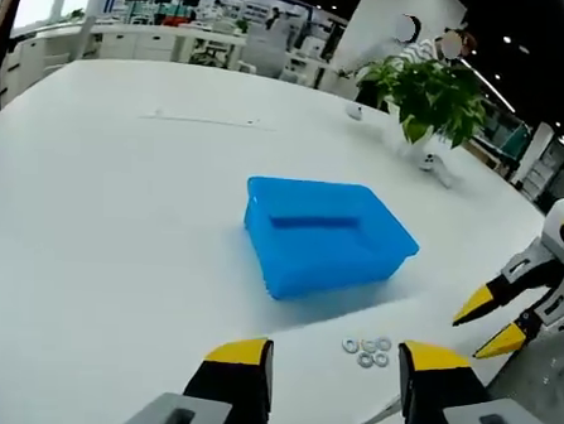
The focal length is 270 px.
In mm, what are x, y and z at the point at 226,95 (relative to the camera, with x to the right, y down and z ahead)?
(-161, -307, 657)

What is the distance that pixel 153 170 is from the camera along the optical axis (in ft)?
1.062

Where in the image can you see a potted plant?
(425, 97)

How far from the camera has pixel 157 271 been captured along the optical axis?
0.216m

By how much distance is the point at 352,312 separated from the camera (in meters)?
0.238

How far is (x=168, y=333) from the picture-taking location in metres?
0.176

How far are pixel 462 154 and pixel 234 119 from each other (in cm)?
133.0

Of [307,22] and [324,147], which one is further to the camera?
[307,22]

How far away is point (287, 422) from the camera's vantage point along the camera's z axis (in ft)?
0.473

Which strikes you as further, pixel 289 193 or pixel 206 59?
pixel 206 59

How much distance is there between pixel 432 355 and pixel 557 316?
0.575 feet

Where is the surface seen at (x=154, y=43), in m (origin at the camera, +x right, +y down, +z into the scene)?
(-1.248, -1.476, 1.861)

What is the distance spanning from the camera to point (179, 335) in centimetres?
17.9

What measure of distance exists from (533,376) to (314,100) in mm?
978

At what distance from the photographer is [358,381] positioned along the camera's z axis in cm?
18.0

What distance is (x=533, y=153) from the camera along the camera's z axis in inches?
134.51

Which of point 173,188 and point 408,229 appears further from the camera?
point 408,229

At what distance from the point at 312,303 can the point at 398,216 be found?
25.6cm
